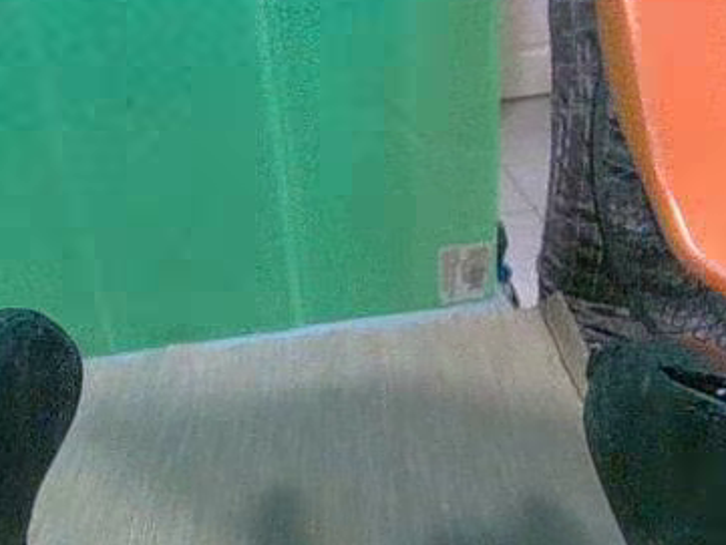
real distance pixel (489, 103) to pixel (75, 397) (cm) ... 25.4
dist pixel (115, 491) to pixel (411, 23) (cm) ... 20.0
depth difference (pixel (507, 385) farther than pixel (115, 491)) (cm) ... 4.3
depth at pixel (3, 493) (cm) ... 7.5
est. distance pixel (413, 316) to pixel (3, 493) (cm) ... 29.5
